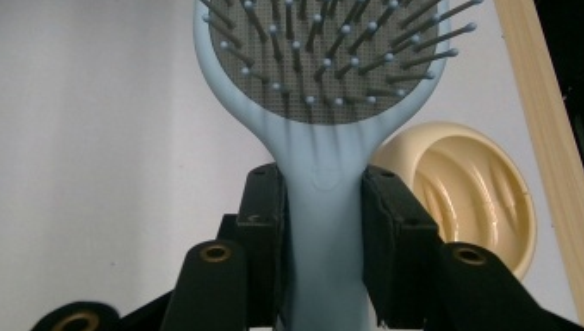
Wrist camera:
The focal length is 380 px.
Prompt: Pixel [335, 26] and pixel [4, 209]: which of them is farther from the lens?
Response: pixel [4, 209]

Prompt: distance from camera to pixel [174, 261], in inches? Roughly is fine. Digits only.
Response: 9

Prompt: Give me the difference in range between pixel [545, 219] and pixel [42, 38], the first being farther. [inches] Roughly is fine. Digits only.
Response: 4

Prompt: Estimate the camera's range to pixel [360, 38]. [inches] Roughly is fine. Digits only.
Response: 3

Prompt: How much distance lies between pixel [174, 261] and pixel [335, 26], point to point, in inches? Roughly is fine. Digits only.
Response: 8

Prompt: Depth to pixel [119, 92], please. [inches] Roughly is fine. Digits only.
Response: 10

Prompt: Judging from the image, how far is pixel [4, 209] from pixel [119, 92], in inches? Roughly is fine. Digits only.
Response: 4

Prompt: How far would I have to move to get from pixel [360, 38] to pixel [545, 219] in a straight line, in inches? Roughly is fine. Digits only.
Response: 14

